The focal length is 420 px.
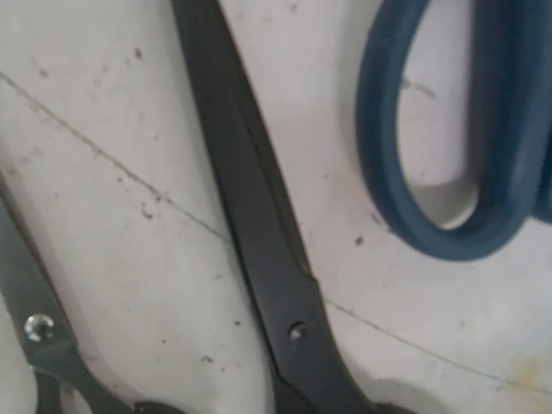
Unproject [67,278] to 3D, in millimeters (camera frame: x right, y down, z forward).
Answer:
(-39, 12, 72)

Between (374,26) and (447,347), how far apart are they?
72mm

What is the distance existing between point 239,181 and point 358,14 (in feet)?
0.106

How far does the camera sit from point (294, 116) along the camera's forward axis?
83 mm

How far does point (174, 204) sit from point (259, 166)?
0.054 ft

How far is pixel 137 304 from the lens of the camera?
8.0 cm

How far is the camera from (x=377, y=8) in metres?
0.084

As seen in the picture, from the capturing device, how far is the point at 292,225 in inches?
3.35

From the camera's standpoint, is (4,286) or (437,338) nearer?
(4,286)

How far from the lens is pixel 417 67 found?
9.0 cm

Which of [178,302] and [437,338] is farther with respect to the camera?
[437,338]

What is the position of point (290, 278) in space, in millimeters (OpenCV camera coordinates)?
(2, 13, 86)

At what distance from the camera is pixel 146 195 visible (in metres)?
0.075

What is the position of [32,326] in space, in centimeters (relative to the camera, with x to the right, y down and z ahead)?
(-4.6, 2.1, 7.0)

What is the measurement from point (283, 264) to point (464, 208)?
41 mm

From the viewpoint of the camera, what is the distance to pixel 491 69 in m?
0.093

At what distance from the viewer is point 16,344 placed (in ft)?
0.234

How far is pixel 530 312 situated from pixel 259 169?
80mm

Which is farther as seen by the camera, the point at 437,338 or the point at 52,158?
the point at 437,338

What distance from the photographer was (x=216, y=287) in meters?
0.086
